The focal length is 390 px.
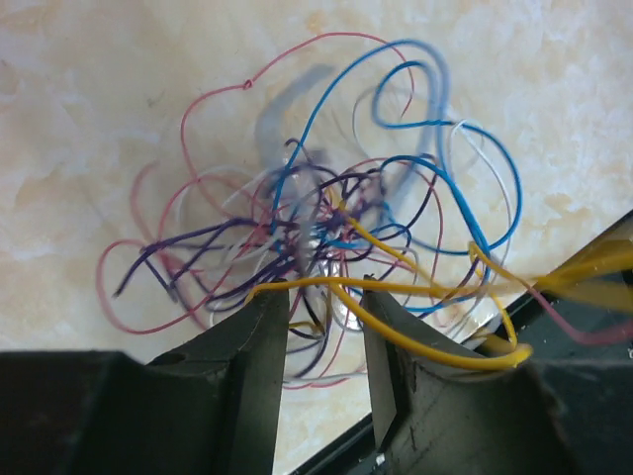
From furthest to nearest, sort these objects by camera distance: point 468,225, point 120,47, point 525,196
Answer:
point 525,196 > point 468,225 > point 120,47

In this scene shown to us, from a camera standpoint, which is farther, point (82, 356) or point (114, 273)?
point (114, 273)

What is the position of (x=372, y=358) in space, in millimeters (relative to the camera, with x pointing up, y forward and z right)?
(-37, 119, 16)

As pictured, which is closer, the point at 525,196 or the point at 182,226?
the point at 182,226

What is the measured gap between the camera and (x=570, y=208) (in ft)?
0.94

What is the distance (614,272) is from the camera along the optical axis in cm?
30.8

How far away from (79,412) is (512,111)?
294 millimetres

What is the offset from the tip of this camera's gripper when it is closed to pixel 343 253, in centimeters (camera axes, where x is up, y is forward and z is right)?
(1.1, 6.1, 1.1)

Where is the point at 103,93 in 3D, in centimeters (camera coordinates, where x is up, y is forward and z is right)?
(6.3, 16.6, -9.5)

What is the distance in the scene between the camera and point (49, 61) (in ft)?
0.52

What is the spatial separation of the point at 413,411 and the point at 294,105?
0.562 ft

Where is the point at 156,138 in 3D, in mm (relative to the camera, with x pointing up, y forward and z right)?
(46, 175, -75)

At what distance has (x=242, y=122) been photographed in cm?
19.0

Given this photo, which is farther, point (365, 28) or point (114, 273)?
point (365, 28)

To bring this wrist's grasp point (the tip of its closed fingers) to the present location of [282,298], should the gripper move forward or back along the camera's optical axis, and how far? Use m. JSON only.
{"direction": "back", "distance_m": 0.018}

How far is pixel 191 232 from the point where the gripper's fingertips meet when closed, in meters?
0.07

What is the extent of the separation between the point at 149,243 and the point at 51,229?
38mm

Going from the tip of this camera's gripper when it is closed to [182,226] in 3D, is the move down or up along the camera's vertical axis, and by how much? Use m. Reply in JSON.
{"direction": "up", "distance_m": 0.025}

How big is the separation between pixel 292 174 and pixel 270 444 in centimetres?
13.0

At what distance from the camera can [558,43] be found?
0.28 metres

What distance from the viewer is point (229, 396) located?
0.211 ft

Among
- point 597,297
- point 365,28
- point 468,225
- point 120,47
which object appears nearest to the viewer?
point 120,47

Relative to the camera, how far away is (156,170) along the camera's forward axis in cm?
17.5

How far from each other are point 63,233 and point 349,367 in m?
0.15

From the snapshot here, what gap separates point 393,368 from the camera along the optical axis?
3.23 inches

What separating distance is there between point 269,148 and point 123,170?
0.07 meters

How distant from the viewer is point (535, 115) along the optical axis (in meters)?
0.27
